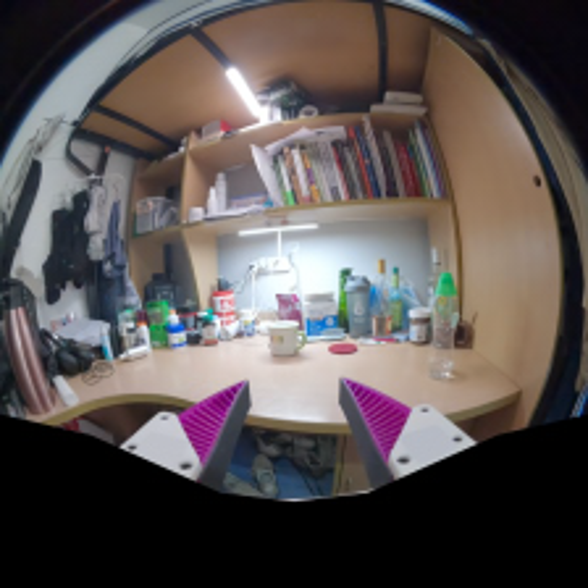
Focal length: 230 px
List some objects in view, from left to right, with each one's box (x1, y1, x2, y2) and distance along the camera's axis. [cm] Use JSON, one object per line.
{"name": "white mug", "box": [268, 320, 307, 357], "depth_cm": 65.7}
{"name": "book", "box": [291, 144, 312, 205], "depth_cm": 71.9}
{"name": "gray shaker bottle", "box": [344, 276, 370, 339], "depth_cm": 75.2}
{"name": "book", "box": [362, 116, 386, 197], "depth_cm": 62.9}
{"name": "book", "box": [375, 134, 399, 197], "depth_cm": 63.9}
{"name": "green glass bottle", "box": [388, 268, 402, 331], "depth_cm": 77.9}
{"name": "book", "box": [394, 139, 417, 197], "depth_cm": 64.1}
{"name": "clear plastic bottle", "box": [428, 273, 459, 381], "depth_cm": 39.4}

